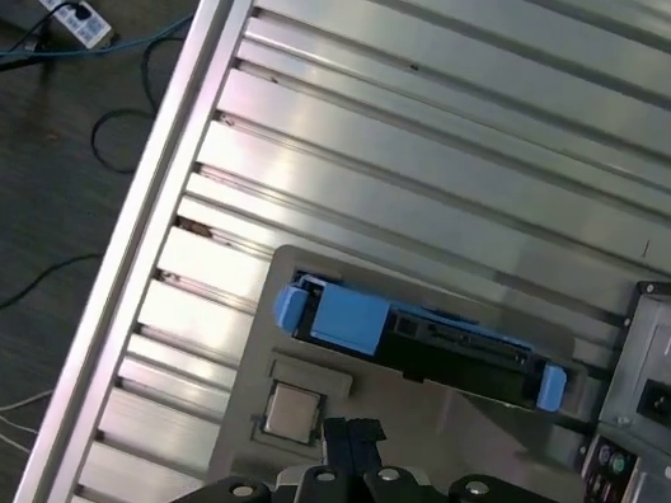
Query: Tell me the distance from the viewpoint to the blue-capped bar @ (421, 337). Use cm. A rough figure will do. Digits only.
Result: 20
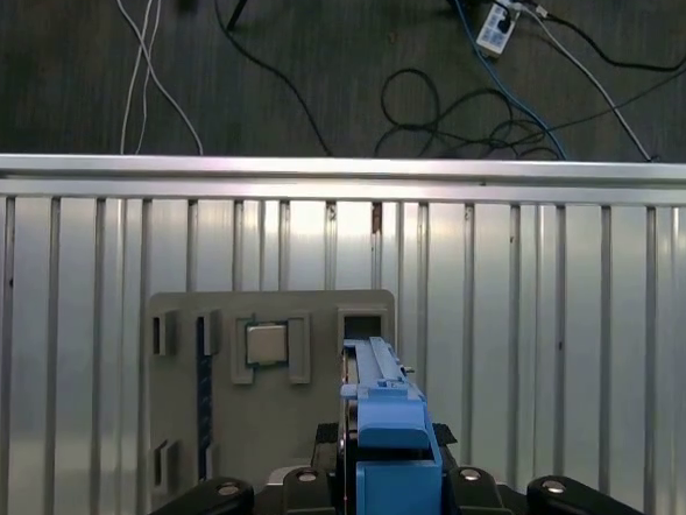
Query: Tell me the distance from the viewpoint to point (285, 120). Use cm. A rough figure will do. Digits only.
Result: 126
